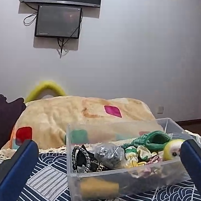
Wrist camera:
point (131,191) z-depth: 0.27 meters
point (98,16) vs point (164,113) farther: point (164,113)
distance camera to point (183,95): 2.02 meters
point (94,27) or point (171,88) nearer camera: point (94,27)
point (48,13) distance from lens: 1.30 meters
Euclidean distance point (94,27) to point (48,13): 0.45 meters
